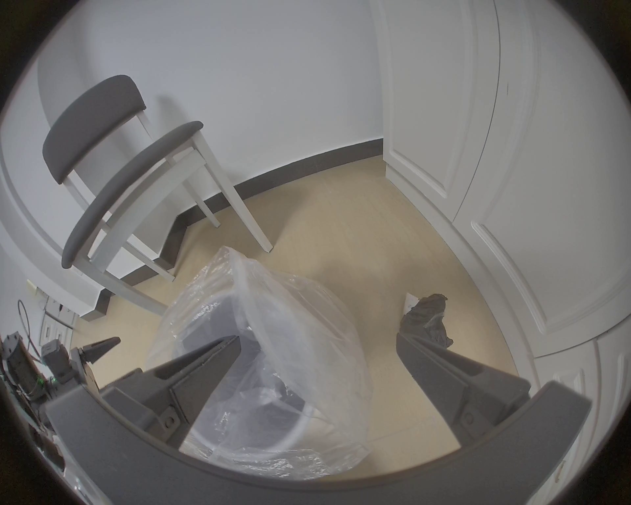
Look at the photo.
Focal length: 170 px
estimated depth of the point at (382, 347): 34.7 cm
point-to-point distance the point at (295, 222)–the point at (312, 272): 23.0 cm
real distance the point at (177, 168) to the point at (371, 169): 76.6 cm
